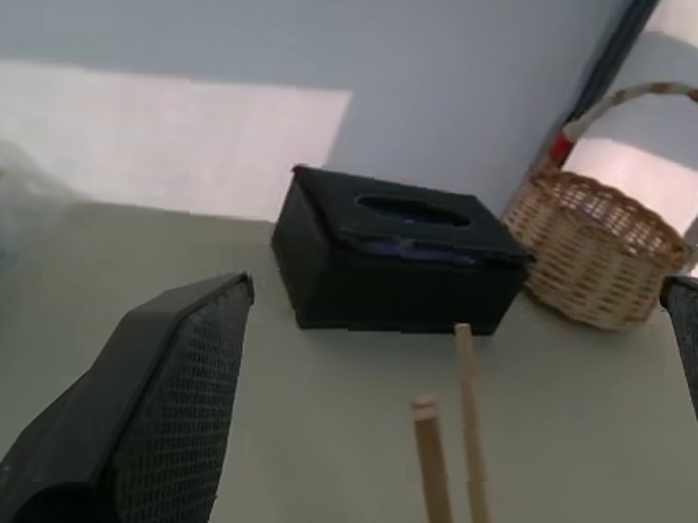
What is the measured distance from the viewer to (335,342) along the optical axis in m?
0.531

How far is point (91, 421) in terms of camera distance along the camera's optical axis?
2.56 inches

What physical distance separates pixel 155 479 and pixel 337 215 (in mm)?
446

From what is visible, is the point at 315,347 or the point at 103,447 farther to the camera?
the point at 315,347

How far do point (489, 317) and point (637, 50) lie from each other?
21.68 inches

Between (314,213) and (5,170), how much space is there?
216mm

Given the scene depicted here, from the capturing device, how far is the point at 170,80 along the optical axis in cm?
71.7

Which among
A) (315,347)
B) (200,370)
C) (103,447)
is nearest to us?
(103,447)

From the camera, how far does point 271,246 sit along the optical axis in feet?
1.972

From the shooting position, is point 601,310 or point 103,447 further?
point 601,310

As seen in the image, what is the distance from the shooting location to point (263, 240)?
0.607 metres

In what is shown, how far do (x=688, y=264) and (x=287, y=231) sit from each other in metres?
0.438

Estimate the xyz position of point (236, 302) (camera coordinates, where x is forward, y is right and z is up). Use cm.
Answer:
(10.0, -1.7, -0.6)

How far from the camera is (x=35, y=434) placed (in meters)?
0.065

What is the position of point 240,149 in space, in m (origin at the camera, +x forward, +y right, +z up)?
(0.797, -0.130, 0.135)

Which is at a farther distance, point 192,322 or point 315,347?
point 315,347

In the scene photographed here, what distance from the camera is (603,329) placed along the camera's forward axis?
0.683 metres

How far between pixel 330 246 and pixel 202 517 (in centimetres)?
41.4

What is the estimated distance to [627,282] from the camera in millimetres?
631

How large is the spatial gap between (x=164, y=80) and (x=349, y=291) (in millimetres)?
355

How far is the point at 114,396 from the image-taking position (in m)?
0.068

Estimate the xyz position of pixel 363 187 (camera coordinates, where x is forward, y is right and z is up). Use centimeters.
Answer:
(56.6, 1.3, 6.4)

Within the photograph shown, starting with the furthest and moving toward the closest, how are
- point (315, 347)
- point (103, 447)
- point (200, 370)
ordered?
point (315, 347) > point (200, 370) > point (103, 447)
